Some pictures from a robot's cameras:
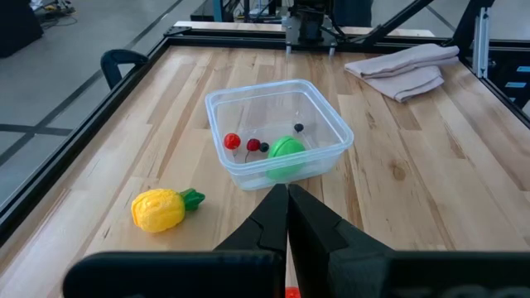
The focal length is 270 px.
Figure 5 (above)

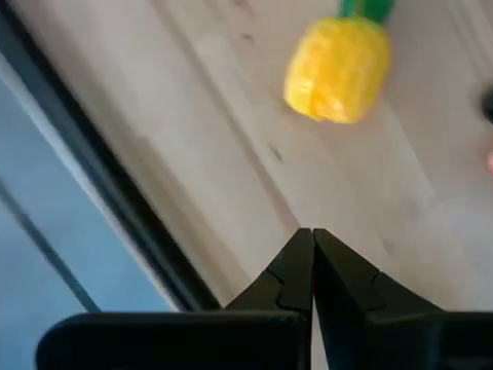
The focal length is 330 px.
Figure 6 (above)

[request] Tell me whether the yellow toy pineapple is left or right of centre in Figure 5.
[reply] left
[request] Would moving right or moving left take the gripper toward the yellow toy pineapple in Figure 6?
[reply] right
